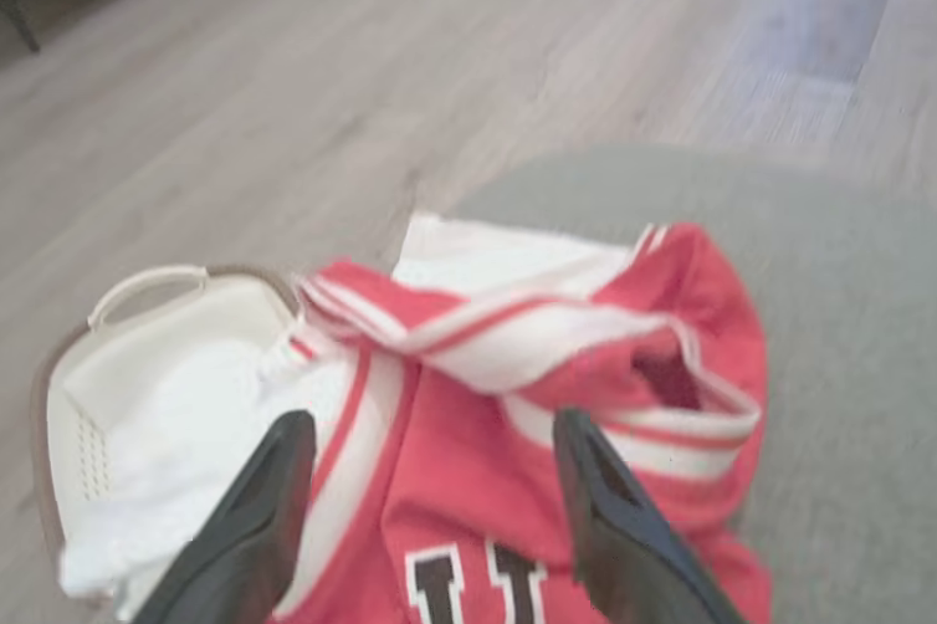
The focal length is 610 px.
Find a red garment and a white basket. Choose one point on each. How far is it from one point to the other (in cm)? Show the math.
Red garment: pixel (655, 337), depth: about 14.4 cm
White basket: pixel (113, 356), depth: about 56.7 cm
Gap across the image: about 35.1 cm
Depth gap = 56.7 - 14.4 = 42.3 cm
Straight-line distance = sqrt(gap across the image^2 + depth gap^2) = sqrt(35.1^2 + 42.3^2) = 55.0 cm
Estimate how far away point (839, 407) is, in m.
0.180
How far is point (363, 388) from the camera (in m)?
0.160
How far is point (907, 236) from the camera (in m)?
0.223
